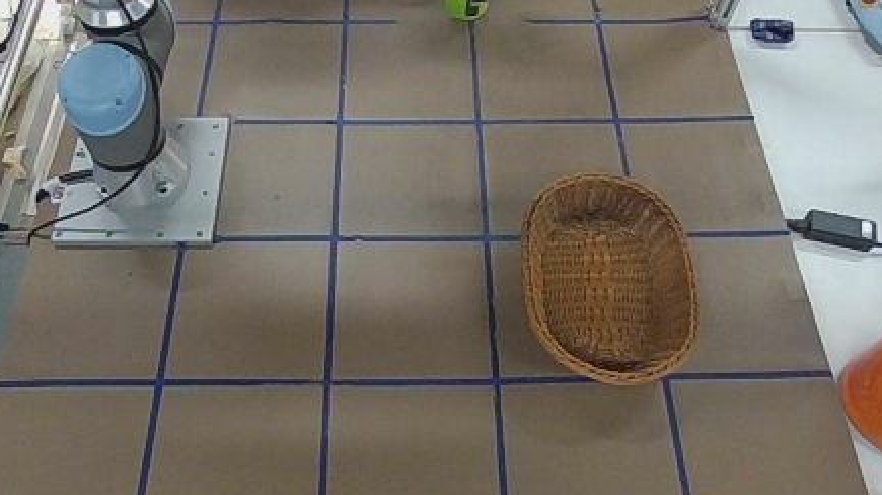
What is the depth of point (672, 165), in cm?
125.2
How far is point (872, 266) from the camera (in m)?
1.239
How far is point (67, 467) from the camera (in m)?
1.004
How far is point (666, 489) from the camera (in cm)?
98.4
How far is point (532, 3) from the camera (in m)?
1.451
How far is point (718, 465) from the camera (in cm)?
100.0
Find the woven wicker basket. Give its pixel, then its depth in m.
(611, 272), 1.129 m
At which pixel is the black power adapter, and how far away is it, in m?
(838, 230), 1.254 m
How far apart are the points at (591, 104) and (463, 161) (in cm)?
26.0
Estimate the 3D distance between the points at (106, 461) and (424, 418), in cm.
43.4
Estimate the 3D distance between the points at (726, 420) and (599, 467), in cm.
19.4
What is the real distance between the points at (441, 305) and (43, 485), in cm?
59.9
